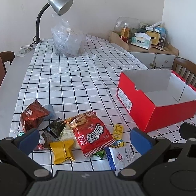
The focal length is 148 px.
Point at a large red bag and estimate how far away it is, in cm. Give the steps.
Pixel: (94, 133)
Edges: (78, 114), (101, 150)
Apparent size = √((101 − 78)² + (150 − 114)²) = 43 px
True size ≈ 10.7 cm
Depth = focal length × true size / apparent size = 148 × 10.7 / 43 = 36.8 cm
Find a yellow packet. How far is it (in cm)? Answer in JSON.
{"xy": [62, 151], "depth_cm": 32.7}
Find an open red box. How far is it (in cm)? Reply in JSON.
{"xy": [159, 99], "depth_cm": 58.7}
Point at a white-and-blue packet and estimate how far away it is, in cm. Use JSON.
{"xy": [119, 157], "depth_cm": 32.5}
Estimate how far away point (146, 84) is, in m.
0.595
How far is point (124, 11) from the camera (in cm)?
120.0
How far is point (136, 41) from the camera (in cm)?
115.7
